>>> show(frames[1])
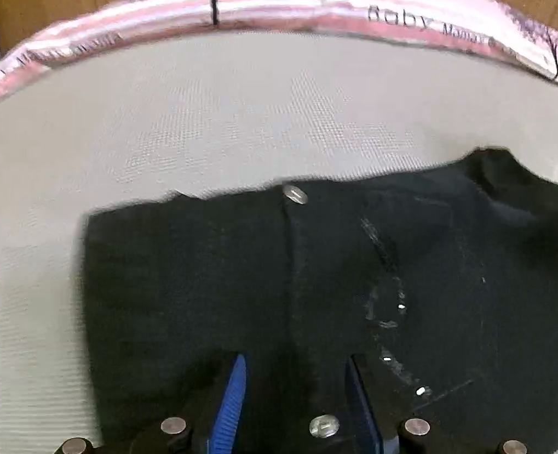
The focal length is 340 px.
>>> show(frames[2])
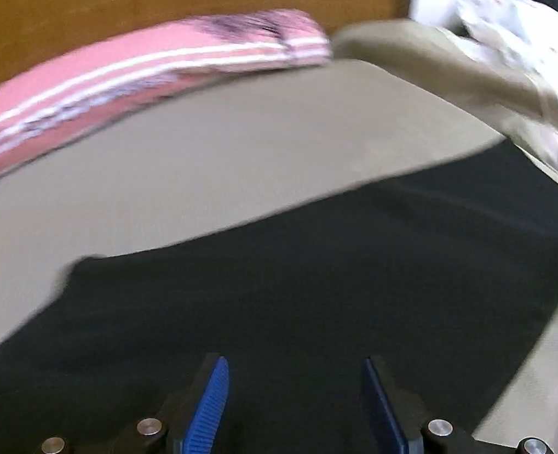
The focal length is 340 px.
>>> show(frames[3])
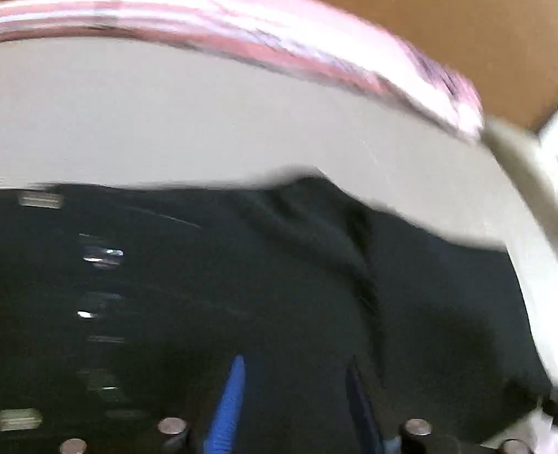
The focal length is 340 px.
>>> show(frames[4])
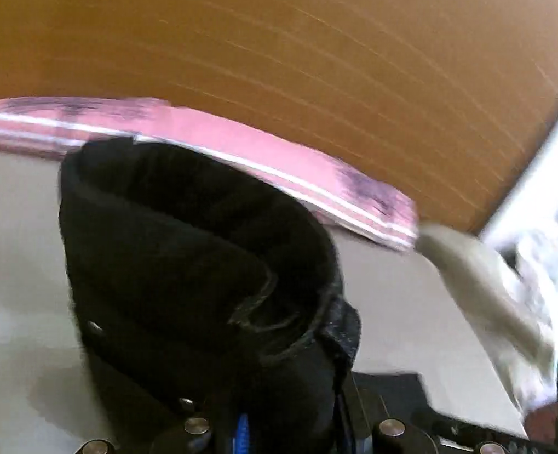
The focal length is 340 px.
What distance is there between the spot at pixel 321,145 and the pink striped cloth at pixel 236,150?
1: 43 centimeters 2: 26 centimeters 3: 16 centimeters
2
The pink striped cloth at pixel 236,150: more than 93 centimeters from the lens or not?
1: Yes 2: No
2
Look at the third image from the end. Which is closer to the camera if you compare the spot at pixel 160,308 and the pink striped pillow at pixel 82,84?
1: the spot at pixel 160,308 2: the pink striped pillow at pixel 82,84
1
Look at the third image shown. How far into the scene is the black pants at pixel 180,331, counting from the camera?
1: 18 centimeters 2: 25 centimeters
1
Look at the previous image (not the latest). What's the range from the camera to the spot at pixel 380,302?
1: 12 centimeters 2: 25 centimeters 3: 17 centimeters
2
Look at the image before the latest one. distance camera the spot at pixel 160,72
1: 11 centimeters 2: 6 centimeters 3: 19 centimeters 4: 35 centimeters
4
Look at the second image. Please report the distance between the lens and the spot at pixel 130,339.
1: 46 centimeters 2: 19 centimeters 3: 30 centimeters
2
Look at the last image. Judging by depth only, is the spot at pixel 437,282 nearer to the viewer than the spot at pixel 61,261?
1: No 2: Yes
1
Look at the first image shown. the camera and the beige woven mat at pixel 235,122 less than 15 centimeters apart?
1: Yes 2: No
2
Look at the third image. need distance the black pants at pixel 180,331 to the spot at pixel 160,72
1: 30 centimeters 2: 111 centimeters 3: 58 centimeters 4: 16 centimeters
1
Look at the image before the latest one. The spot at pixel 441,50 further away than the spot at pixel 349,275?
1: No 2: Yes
2
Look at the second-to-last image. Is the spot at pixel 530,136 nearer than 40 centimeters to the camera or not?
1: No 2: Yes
1
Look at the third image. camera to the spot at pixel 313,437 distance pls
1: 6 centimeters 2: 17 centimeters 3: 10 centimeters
2
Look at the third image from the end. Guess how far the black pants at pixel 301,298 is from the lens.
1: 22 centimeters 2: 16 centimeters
1
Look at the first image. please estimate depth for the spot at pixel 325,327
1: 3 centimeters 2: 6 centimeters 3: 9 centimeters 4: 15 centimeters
4
